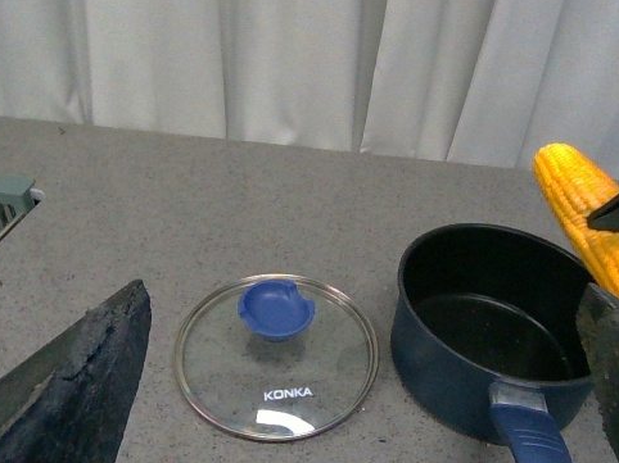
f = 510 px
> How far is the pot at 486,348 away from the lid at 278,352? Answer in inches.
7.1in
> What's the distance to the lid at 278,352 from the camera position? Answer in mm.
427mm
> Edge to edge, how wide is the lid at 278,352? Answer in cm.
16.5cm
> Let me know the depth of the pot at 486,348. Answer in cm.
44.3cm
